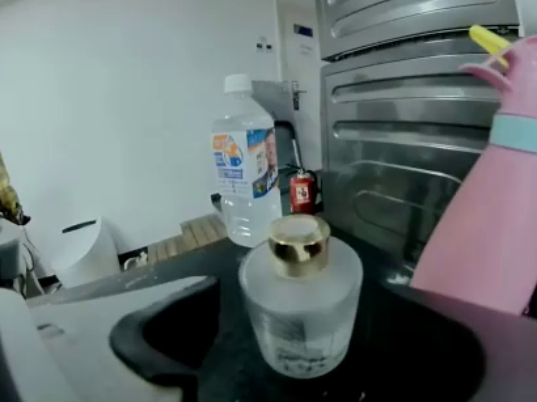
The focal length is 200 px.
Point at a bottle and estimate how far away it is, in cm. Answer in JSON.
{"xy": [242, 134], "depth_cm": 19.6}
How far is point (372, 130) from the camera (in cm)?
46.3
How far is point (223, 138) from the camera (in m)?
0.203
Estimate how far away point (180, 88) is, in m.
1.498
